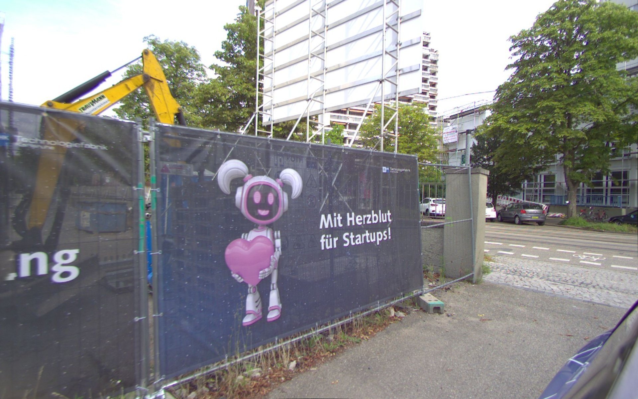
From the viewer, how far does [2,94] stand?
5.88ft

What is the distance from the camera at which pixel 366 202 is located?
12.5 feet

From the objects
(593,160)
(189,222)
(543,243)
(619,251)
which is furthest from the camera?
(593,160)

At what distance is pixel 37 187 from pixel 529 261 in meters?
10.3

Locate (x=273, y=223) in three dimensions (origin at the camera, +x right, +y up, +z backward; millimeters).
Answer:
(-376, -244, -2989)

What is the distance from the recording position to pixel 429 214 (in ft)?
21.5

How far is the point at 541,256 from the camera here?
984 centimetres

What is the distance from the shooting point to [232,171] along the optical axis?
2.74 metres

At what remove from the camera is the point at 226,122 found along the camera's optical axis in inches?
676

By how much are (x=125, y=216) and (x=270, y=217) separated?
1160 mm

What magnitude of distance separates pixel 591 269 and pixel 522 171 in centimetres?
2113

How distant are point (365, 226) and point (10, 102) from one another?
3.13m

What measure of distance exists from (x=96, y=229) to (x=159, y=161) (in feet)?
1.91

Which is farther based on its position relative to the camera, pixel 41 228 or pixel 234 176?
pixel 234 176

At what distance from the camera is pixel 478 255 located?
913cm

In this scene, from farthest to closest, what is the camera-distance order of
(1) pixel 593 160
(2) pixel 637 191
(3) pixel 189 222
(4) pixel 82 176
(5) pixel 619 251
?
(2) pixel 637 191 > (1) pixel 593 160 > (5) pixel 619 251 > (3) pixel 189 222 > (4) pixel 82 176

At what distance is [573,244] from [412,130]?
19.4 metres

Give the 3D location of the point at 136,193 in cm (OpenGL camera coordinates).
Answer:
(-120, 1, -222)

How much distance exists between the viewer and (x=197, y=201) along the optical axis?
2.52 metres

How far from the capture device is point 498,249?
1095cm

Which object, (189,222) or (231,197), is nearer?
(189,222)

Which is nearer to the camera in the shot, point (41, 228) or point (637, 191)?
point (41, 228)

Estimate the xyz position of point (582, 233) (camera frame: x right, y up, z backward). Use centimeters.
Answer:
(1284, -175, -1584)
